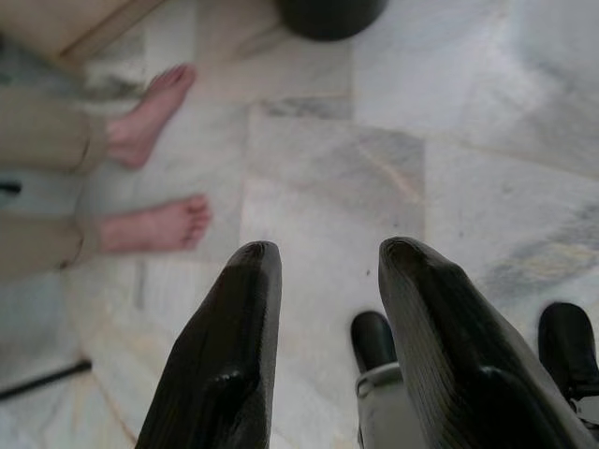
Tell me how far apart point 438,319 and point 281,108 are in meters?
0.74

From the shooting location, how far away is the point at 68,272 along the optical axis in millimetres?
829

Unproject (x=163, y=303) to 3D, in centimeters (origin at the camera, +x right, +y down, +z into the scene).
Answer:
(-27.3, 16.0, 76.3)

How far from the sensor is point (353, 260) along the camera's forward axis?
671 millimetres

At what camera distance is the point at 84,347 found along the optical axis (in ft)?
2.62

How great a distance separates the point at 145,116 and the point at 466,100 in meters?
0.62

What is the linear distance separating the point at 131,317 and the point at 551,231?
0.80 metres

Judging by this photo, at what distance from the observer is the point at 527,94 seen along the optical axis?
66.6 cm

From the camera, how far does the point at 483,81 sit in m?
0.68

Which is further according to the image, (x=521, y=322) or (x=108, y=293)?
(x=108, y=293)

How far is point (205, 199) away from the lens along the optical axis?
75.6 cm

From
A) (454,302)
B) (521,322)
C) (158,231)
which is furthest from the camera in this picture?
(158,231)

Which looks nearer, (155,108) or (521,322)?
(521,322)

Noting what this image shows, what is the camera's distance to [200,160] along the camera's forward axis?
2.549 ft

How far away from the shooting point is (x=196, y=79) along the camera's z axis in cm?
81.5

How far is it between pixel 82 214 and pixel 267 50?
21.04 inches

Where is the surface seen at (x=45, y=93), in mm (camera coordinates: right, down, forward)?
(-591, -305, 886)

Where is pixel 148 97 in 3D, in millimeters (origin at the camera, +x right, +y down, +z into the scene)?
(-311, -260, 784)

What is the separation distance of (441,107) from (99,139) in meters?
0.64

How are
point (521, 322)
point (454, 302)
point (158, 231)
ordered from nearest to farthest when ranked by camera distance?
1. point (454, 302)
2. point (521, 322)
3. point (158, 231)

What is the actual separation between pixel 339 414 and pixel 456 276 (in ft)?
2.13

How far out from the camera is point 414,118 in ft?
2.27
